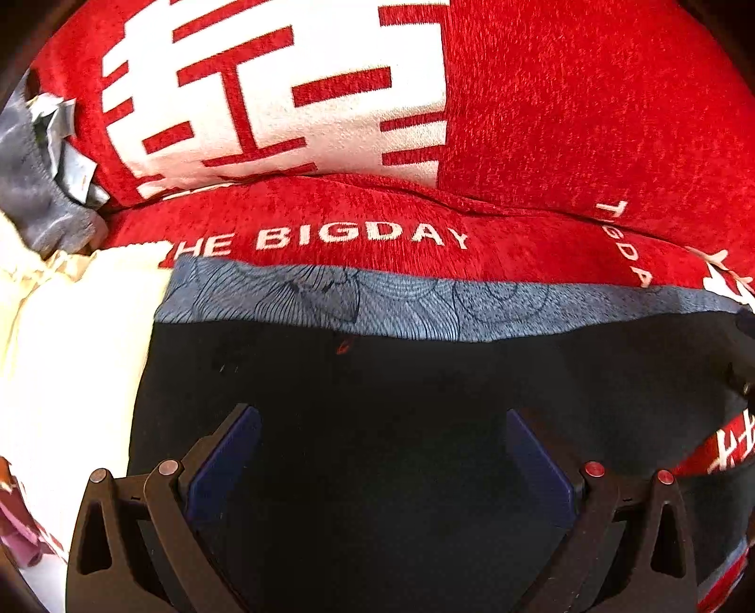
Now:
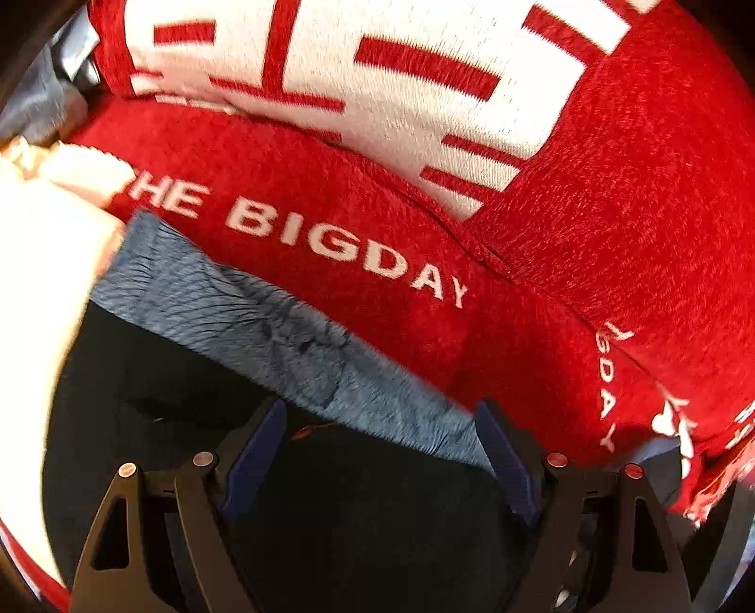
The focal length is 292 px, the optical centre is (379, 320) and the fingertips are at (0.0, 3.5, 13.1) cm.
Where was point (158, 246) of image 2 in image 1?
[200, 270]
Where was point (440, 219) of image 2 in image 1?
[417, 191]
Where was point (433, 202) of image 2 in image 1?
[406, 181]
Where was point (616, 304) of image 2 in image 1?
[590, 181]
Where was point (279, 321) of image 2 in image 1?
[303, 278]
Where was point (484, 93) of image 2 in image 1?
[386, 82]
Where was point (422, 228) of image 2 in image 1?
[406, 203]
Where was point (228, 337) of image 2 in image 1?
[267, 301]
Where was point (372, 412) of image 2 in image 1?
[391, 317]
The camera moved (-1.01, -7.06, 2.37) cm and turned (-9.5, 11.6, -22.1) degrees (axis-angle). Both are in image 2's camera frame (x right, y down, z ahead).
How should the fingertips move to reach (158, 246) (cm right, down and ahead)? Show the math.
Same point in image 1: (200, 270)
Lens distortion: noticeable, but triangulation still works here
With the camera's turn undone = (200, 270) rotated by (9.5, -11.6, 22.1) degrees = (143, 113)
Parallax in y = 113 - 246 = -133 px
Pixels from centre = 113 - 320 = -207 px
Depth = (focal length * move down - pixels from centre * move ahead) / parallax = (292 * (-7.06) - (-207) * 2.37) / (-133) = (-2061.52 - (-490.59)) / (-133) = -1570.93 / (-133) = 11.8 cm
Right of the camera ≈ -11.6 cm
Down from the camera ≈ -3.9 cm
Offset = (right, down, depth) - fingertips = (-11.6, -3.9, 11.8) - (0.0, 3.5, 13.1) = (-11.6, -7.4, -1.3) cm
Would the fingertips close on that exact spot? no
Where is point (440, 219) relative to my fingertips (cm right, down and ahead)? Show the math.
Same point in image 1: (417, 191)
Lens distortion: small
With the camera's turn undone = (417, 191) rotated by (9.5, -11.6, 22.1) degrees = (418, 148)
Parallax in y = 148 - 219 = -71 px
Pixels from centre = 148 - 320 = -172 px
Depth = (focal length * move down - pixels from centre * move ahead) / parallax = (292 * (-7.06) - (-172) * 2.37) / (-71) = (-2061.52 - (-407.64)) / (-71) = -1653.88 / (-71) = 23.3 cm
Right of the camera ≈ 5.1 cm
Down from the camera ≈ -8.6 cm
Offset = (right, down, depth) - fingertips = (5.1, -8.6, 23.3) - (0.0, 3.5, 13.1) = (5.1, -12.1, 10.2) cm
Would the fingertips close on that exact spot? no
